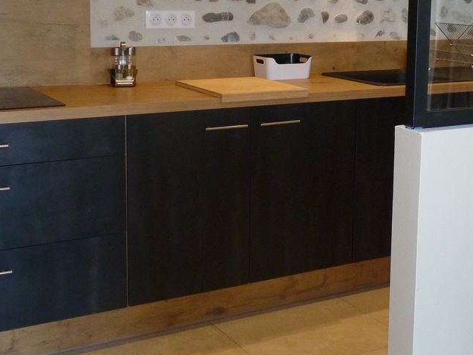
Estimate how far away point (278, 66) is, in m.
3.83
